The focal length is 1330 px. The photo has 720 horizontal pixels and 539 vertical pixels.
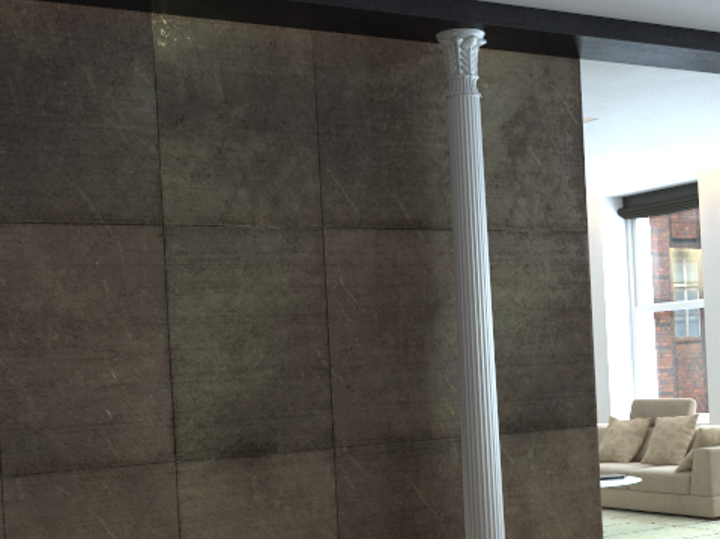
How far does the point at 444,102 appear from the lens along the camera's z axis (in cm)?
651

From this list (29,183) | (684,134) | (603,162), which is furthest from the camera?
(603,162)

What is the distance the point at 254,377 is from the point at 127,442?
2.08 ft

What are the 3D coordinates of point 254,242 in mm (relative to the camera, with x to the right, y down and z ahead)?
(-459, -115, 5969)

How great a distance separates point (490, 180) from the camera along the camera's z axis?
21.7 feet

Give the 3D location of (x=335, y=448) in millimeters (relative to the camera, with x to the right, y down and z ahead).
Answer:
(-110, 815, 6069)

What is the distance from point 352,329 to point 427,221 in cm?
67

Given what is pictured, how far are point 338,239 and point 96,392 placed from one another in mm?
1319

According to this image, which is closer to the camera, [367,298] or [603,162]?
[367,298]

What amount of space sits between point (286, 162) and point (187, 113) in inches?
19.5

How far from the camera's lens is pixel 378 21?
19.8 feet

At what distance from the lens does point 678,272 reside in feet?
43.1

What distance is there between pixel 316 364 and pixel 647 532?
4587 mm

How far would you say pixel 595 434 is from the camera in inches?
267

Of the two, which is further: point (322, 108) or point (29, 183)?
point (322, 108)

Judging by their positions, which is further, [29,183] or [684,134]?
[684,134]

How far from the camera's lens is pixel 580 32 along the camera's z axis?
6.41 metres

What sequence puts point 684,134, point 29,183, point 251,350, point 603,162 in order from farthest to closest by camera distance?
1. point 603,162
2. point 684,134
3. point 251,350
4. point 29,183

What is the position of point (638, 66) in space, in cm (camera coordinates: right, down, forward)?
(159, -116, 761)

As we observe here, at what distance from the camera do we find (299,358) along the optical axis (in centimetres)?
602

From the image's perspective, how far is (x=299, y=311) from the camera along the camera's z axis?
604cm

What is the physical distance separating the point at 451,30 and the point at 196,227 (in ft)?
4.91

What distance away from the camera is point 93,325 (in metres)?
5.59
